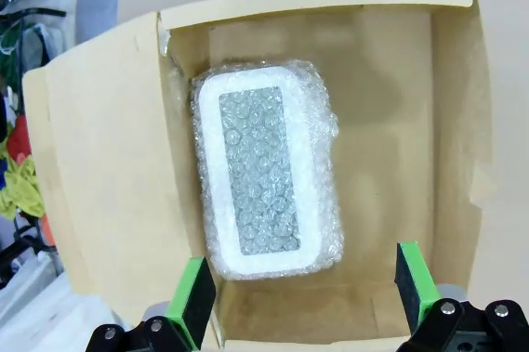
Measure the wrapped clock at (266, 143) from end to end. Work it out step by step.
Actual size ≈ 14.3 cm
Endpoints: (259, 64), (280, 276)
Apparent size = √((280 − 259)² + (276 − 64)²) = 213 px
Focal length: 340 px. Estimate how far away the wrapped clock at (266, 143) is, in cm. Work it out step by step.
Depth = focal length × actual size ÷ apparent size = 340 × 14.3 ÷ 213 = 22.8 cm
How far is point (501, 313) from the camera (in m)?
0.085
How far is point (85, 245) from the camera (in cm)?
25.6
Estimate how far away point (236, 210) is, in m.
0.217
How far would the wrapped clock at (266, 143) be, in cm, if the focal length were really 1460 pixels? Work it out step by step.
Depth = focal length × actual size ÷ apparent size = 1460 × 14.3 ÷ 213 = 98.0 cm
